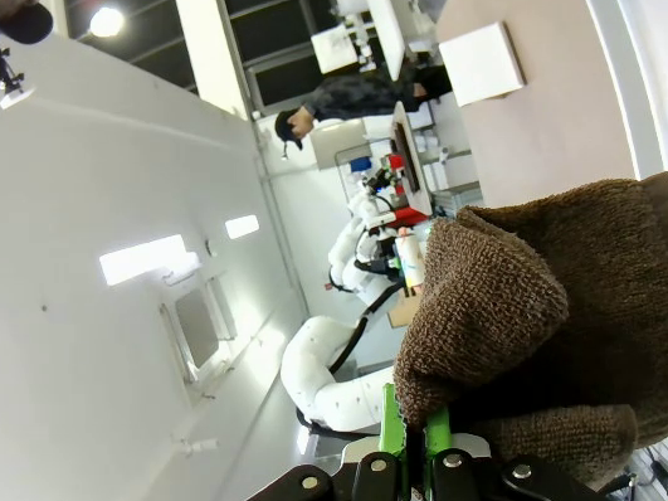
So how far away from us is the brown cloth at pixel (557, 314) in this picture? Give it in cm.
About 11.1 centimeters.
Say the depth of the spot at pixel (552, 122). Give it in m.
About 0.556 meters.
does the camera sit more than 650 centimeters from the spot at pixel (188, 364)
No.
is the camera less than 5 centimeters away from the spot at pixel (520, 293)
No.
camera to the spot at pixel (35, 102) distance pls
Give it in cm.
About 203.4 centimeters.
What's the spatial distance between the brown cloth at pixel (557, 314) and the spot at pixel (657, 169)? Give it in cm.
About 33.2 centimeters.
